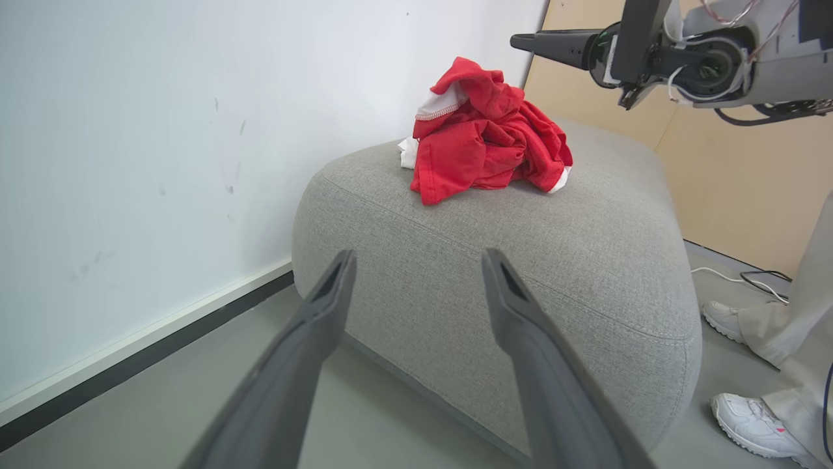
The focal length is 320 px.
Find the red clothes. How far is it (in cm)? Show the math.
Location: (485, 142)
Endpoints: (476, 63), (489, 189)
Apparent span = √((489 - 476)² + (189 - 63)²) = 127 px
Actual span ≈ 15.2 cm
Depth = focal length × actual span / apparent span = 320 × 15.2 / 127 = 38.3 cm
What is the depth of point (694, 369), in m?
0.311
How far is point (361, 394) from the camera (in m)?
0.526
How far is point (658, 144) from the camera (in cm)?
123.5
